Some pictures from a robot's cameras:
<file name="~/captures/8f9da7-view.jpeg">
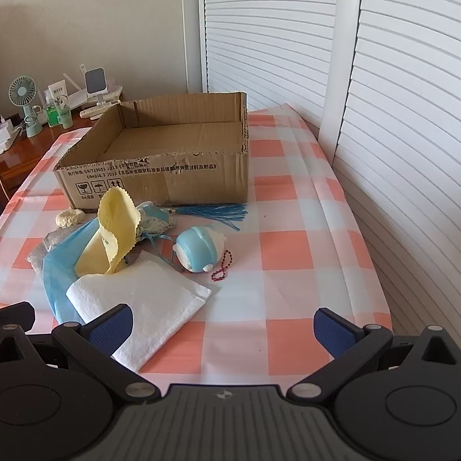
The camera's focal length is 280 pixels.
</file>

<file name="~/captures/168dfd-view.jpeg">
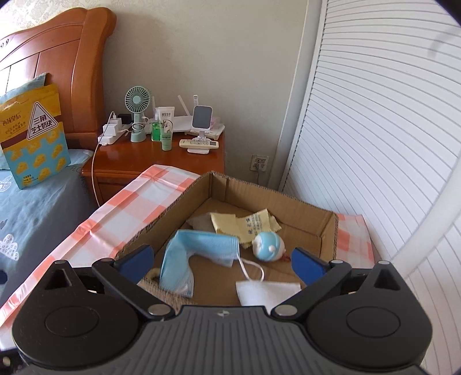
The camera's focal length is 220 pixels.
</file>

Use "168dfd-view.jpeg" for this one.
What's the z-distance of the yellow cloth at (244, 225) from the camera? I'd estimate 377 mm.
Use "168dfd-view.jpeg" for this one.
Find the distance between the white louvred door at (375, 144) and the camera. 409 mm or so.
